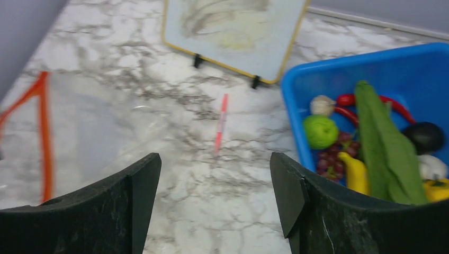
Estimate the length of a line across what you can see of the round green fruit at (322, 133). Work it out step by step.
Real size: about 6.2 cm
Edges: (317, 115), (326, 147)
Size in the image = sqrt((326 - 317)^2 + (147 - 115)^2) = 33 px
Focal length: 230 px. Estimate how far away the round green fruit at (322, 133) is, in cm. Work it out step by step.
Distance from the camera = focal length * real size / size in the image = 230 * 6.2 / 33 = 43.2 cm
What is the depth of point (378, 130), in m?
0.39
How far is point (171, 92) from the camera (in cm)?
53.6
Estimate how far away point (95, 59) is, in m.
0.58
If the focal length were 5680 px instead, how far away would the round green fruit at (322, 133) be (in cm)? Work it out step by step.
Distance from the camera = focal length * real size / size in the image = 5680 * 6.2 / 33 = 1067.2 cm
